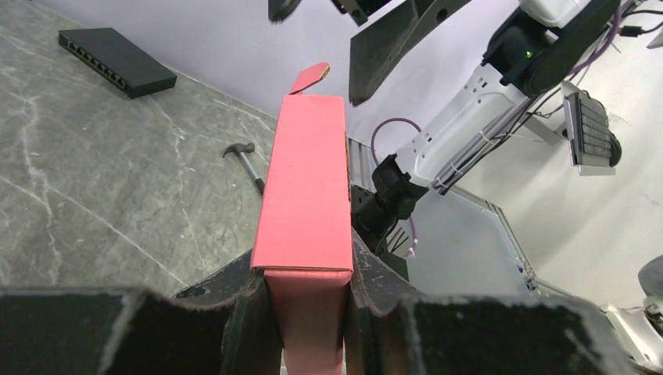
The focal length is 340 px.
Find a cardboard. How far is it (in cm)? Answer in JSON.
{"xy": [302, 249], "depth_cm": 8.5}
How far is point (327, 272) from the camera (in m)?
0.082
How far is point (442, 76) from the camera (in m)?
0.758
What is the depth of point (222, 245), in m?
0.460
